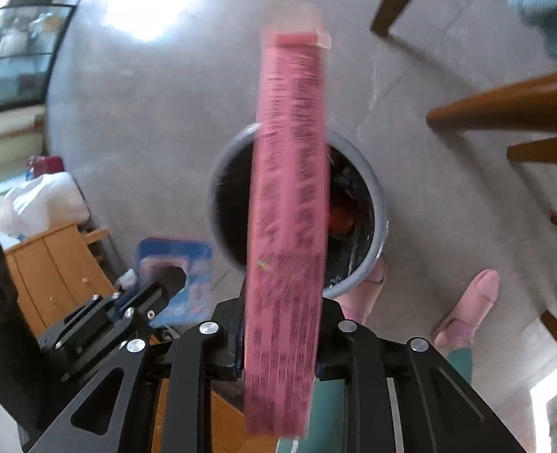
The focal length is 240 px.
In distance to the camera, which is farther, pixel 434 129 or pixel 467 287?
pixel 467 287

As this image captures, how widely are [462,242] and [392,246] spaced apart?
0.167 meters

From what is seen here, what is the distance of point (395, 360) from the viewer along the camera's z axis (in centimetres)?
6.5

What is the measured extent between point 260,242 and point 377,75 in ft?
1.538

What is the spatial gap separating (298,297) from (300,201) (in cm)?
2.9

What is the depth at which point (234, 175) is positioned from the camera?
11.28 inches

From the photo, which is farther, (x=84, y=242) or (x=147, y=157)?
(x=84, y=242)

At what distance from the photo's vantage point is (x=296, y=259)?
71 mm

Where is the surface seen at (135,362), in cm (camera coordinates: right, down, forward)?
(-4.5, 4.3, 5.7)

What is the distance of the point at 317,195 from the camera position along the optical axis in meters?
0.074

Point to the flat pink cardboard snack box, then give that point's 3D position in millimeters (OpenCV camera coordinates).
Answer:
[288,222], at (3, -1, 72)

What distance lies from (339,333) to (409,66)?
0.495 metres

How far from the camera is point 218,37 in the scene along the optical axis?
0.460 meters

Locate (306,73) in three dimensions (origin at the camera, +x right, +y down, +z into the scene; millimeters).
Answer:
(10, -57, 77)

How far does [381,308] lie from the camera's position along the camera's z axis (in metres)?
0.530

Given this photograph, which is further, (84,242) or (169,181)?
(84,242)

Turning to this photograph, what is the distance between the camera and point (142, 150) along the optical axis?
66.7cm

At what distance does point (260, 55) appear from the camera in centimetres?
44.4

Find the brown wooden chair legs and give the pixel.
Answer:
(508, 108)
